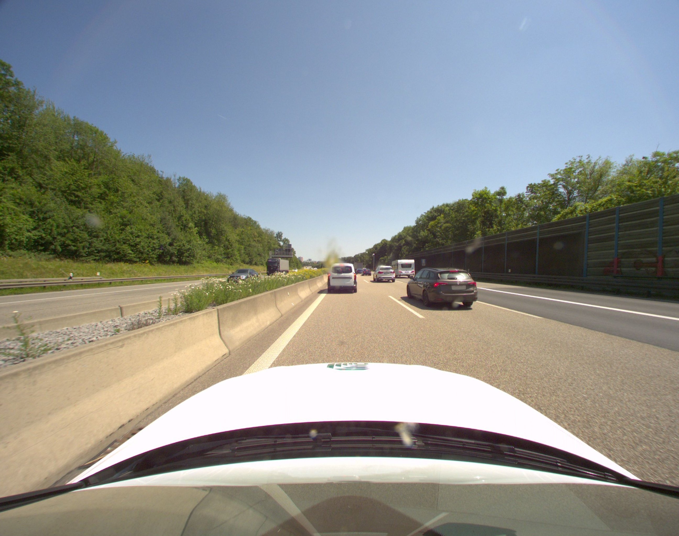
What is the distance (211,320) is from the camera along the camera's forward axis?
4250 millimetres

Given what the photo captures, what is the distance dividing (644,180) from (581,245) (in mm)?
5571

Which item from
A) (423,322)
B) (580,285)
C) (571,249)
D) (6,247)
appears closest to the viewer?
(423,322)

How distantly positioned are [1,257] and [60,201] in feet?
25.5

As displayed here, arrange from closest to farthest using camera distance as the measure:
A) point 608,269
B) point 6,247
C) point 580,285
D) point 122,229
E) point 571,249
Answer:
1. point 608,269
2. point 580,285
3. point 571,249
4. point 6,247
5. point 122,229

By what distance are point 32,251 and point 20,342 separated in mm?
33393

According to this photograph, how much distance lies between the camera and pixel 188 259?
1781 inches

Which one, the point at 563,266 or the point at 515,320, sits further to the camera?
the point at 563,266

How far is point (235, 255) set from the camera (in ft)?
237

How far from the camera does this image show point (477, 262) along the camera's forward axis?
97.6 ft

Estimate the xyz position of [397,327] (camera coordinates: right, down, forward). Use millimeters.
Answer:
(1342, 1511, 6413)

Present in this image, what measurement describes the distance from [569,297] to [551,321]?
7036 millimetres

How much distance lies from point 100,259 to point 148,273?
4.96m

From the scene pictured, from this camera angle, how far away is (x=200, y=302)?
5.27 meters

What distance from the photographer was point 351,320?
730 cm

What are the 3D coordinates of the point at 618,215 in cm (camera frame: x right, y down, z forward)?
(1572, -292, 1459)

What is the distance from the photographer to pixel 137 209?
129 ft

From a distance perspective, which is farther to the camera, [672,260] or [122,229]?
[122,229]

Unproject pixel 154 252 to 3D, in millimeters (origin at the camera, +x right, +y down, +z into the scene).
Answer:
(-27817, -2017, 37301)

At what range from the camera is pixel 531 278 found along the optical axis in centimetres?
1928

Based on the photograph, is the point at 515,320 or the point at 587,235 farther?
the point at 587,235

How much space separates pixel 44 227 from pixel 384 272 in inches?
1322

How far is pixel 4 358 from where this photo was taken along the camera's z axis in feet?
8.05
